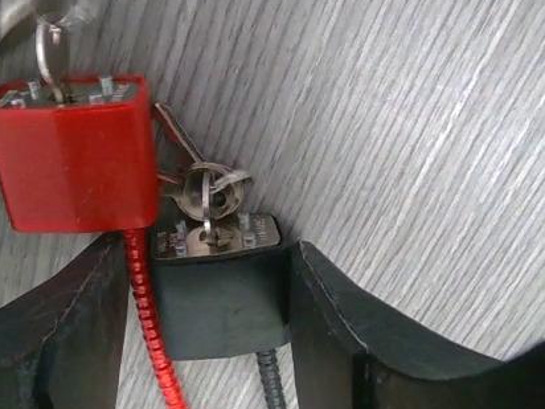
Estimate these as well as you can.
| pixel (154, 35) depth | 12.6 centimetres. |
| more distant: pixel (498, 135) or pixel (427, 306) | Pixel (427, 306). |
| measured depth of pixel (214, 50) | 12.9 centimetres. |
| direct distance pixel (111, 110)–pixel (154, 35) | 2.4 centimetres. |
